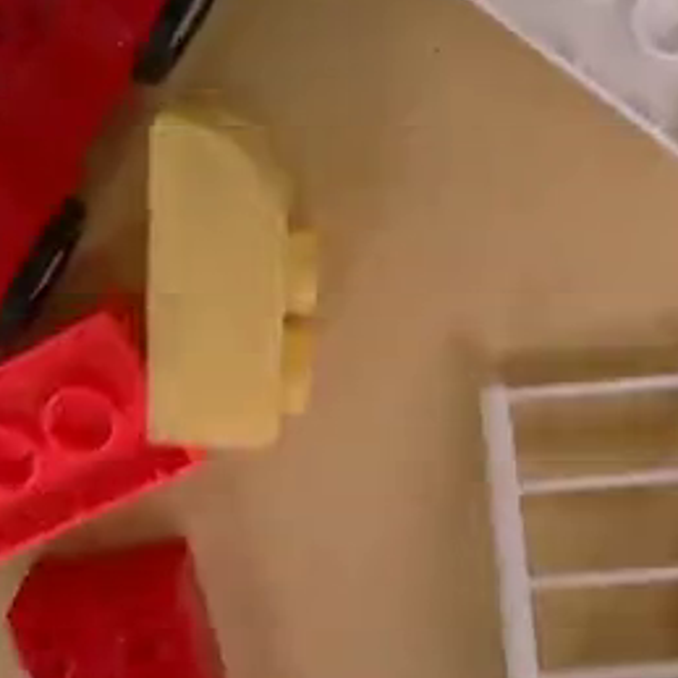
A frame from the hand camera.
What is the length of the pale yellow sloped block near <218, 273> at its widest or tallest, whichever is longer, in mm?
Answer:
50 mm
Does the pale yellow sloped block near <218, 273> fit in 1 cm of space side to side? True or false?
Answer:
False
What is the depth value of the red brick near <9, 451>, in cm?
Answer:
17.9 cm
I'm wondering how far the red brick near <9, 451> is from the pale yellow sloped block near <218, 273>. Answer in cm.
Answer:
5.6 cm
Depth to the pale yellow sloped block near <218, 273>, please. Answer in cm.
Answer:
14.9 cm
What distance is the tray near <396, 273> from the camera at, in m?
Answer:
0.181 m
